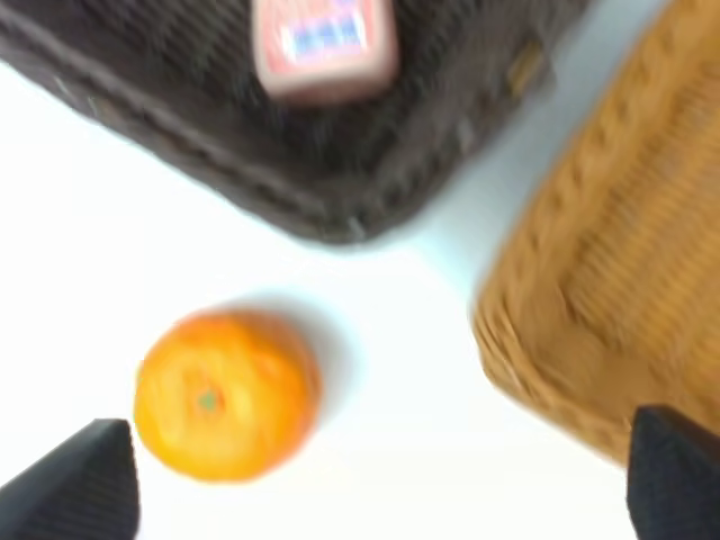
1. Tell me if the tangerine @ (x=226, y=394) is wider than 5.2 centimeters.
yes
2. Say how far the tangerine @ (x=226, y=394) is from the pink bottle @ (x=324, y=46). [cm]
12.9 centimeters
